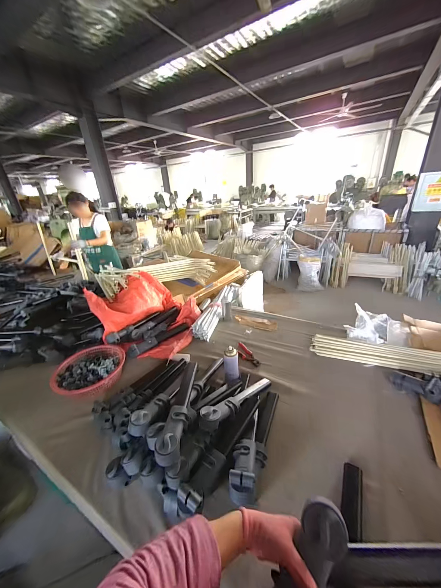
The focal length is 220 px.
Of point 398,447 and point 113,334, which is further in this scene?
point 113,334

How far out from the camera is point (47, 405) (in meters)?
1.028

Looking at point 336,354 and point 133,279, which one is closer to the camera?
point 336,354

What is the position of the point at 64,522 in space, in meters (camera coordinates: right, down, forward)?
(-0.830, 1.212, 1.165)

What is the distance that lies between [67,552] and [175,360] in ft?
3.692

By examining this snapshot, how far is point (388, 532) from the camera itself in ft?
1.776

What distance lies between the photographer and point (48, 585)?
1.043 m

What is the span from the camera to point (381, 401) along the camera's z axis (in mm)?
861

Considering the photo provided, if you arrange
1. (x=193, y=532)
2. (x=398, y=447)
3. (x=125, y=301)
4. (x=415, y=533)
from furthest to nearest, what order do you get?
(x=125, y=301), (x=398, y=447), (x=415, y=533), (x=193, y=532)

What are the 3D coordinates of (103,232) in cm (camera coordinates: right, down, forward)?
(-129.5, -68.3, 242.4)

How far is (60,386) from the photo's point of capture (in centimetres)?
95.8

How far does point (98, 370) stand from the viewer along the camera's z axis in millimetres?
1028

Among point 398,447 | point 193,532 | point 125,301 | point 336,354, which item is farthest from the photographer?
point 125,301

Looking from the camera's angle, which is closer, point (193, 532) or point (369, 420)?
point (193, 532)

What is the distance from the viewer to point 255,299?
2.132m

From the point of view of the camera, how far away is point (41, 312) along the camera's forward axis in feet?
5.109

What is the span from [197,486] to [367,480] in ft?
1.630

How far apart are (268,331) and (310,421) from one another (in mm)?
579

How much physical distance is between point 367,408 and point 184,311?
1.059 metres

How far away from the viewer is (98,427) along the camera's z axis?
0.822m

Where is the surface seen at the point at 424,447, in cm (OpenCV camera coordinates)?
(64.7, 48.6, 69.6)

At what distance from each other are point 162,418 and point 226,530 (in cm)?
44.0

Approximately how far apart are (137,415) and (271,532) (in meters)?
0.501
